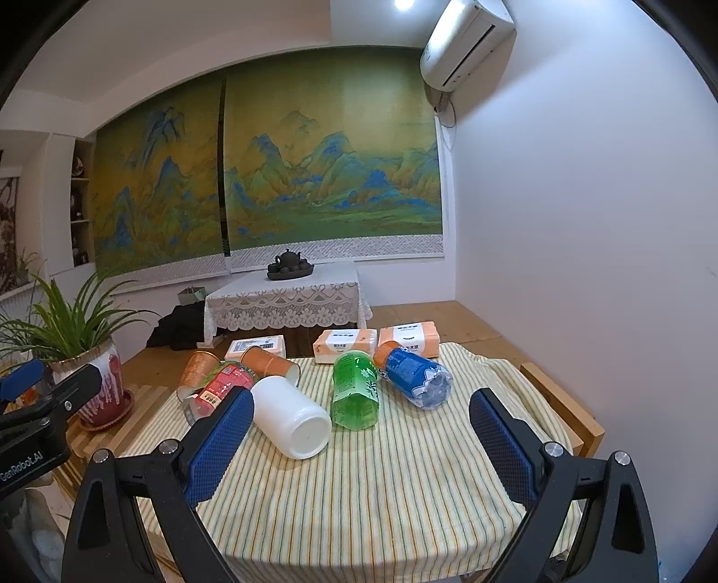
- Judging by the image, how wide do you think the green bottle at x=355, y=406 is?
Options: 5.4 centimetres | 7.8 centimetres
- 5.4 centimetres
- Which one is closer up, the orange paper cup at x=265, y=363 or the green bottle at x=355, y=406?
Options: the orange paper cup | the green bottle
- the green bottle
- How far into the scene is the white cup at x=295, y=424, counting from the camera?
Options: 85.5 centimetres | 58.2 centimetres | 26.9 centimetres | 39.6 centimetres
- 26.9 centimetres
